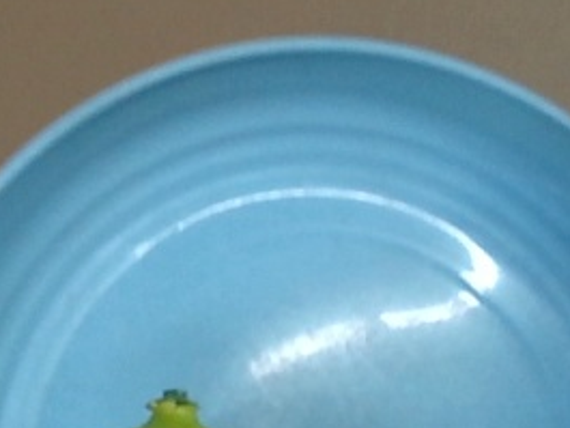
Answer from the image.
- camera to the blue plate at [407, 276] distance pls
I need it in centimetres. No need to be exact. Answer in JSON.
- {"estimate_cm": 20}
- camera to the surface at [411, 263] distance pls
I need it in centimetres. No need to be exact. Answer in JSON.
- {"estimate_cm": 20}
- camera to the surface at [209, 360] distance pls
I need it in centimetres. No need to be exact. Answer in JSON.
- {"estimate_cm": 19}
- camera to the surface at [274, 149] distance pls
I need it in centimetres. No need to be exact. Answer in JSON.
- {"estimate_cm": 20}
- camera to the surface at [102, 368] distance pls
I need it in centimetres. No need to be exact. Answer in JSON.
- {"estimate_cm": 18}
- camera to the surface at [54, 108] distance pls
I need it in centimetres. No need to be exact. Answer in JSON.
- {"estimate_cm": 20}
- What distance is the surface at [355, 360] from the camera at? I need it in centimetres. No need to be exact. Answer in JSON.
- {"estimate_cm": 19}
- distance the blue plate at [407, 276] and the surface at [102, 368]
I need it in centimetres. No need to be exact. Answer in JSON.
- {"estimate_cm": 8}
